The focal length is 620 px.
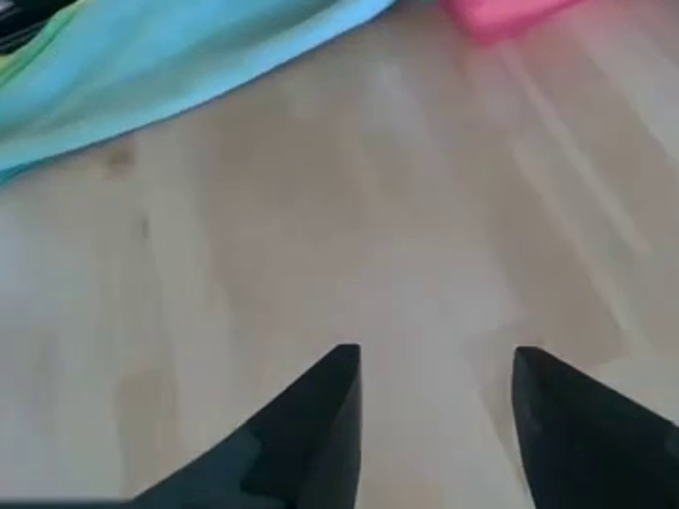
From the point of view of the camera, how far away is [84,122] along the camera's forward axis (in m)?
0.582

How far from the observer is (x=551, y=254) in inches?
15.67

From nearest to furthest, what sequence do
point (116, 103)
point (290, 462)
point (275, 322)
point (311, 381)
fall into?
point (290, 462) → point (311, 381) → point (275, 322) → point (116, 103)

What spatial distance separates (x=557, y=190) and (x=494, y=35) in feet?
0.517

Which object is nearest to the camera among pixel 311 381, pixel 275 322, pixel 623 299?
pixel 311 381

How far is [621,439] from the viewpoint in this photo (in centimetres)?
6.8

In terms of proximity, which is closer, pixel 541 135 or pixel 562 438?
pixel 562 438

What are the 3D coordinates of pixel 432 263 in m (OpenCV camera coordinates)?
(0.065, 0.007, 0.421)

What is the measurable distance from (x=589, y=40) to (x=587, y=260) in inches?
7.77

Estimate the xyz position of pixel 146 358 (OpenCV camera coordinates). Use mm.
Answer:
(-137, 75, 451)

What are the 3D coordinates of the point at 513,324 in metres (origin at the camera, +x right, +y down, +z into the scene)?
(0.111, 0.045, 0.383)

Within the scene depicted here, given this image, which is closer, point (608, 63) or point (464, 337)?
point (464, 337)

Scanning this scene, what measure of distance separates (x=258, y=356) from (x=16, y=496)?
189 mm

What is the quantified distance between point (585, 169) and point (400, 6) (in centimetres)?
24.4

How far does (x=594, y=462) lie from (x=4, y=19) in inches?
30.51

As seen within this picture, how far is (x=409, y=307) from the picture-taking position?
16.14 inches

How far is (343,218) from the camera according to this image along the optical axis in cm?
46.1

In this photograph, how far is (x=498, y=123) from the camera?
1.519 feet

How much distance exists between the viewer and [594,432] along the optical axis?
71mm

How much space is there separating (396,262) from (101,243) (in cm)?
25.2

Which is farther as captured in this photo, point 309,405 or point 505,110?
point 505,110

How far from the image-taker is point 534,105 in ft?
1.512

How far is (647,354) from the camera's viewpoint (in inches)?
13.73
